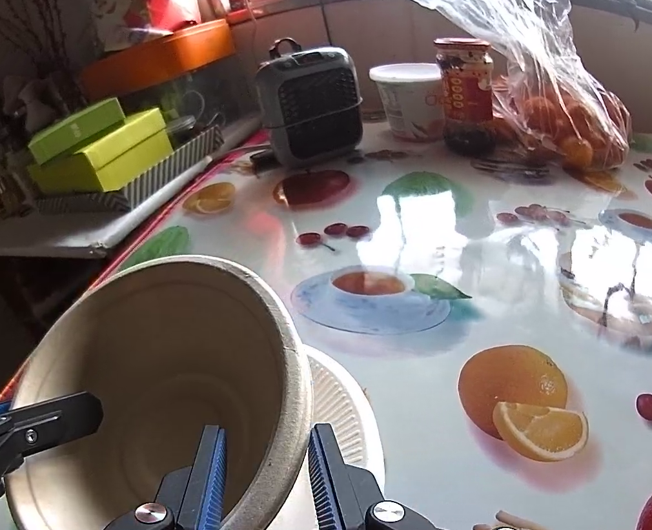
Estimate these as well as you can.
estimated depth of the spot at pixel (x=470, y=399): 192mm
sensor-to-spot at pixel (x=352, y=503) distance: 76mm
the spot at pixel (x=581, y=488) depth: 139mm
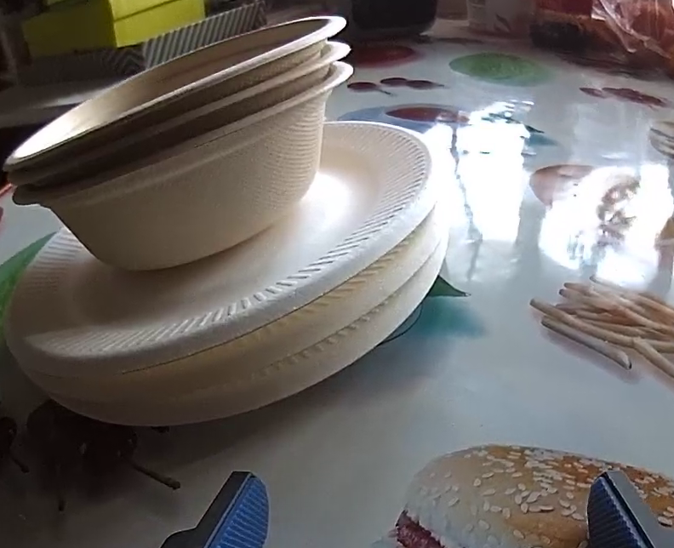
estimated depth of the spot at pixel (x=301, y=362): 132mm
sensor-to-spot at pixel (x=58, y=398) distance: 137mm
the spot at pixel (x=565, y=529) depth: 105mm
